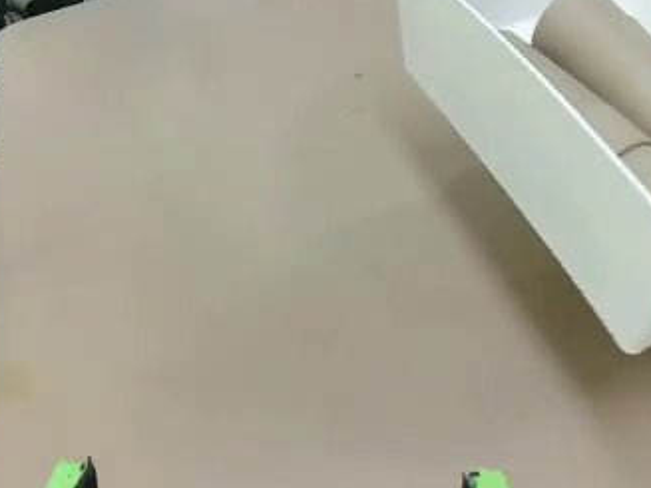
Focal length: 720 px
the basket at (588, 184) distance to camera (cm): 41.1
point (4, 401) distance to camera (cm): 54.9
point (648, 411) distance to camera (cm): 52.3
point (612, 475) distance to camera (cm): 49.2
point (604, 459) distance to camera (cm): 50.1
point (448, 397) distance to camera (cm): 54.1
